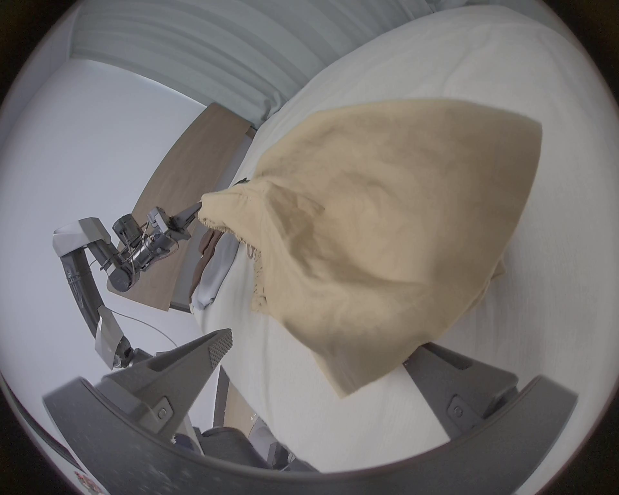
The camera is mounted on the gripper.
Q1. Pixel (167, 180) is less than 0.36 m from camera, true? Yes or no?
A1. no

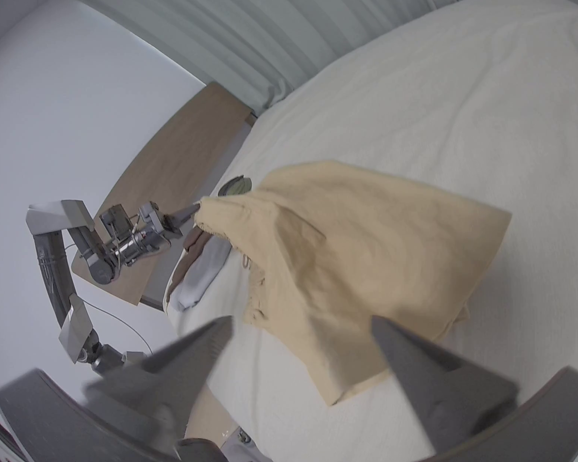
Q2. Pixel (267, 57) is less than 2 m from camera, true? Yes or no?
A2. yes

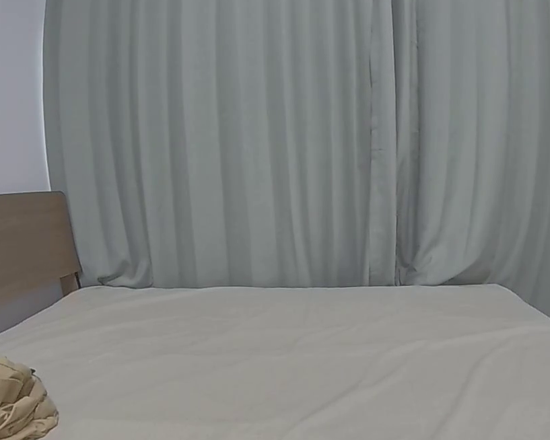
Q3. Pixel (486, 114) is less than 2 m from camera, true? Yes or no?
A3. yes

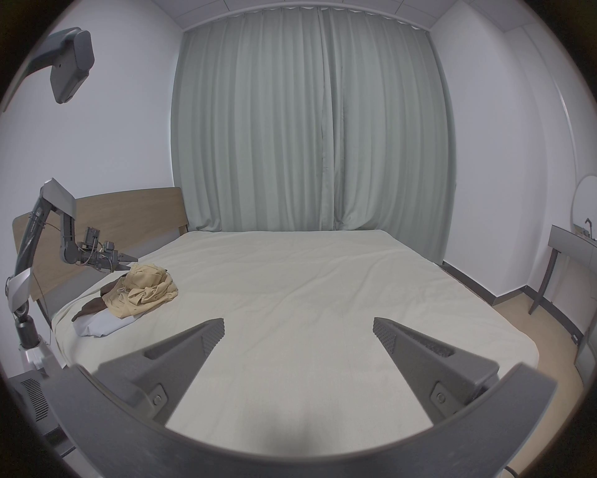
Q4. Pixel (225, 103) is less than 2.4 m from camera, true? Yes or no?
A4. yes

